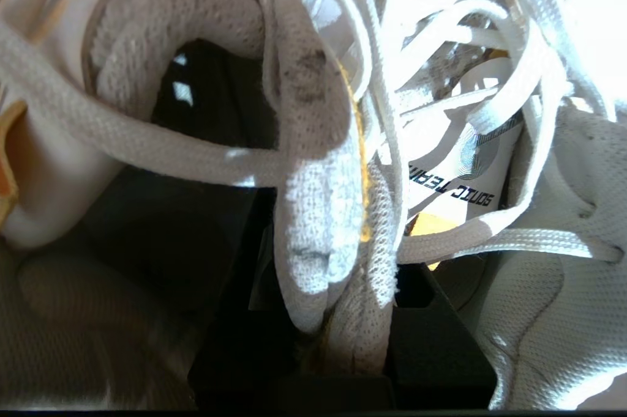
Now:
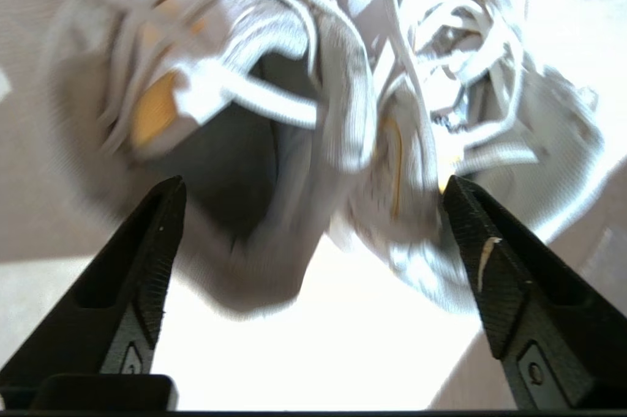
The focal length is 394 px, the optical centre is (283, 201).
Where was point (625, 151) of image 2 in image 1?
out of view
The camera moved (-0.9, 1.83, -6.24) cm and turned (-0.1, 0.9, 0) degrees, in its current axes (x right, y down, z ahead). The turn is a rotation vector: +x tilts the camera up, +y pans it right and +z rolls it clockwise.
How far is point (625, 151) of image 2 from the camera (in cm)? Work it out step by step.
Match in image 1: out of view, so can't triangulate
Depth by eye ≈ 30.3 cm
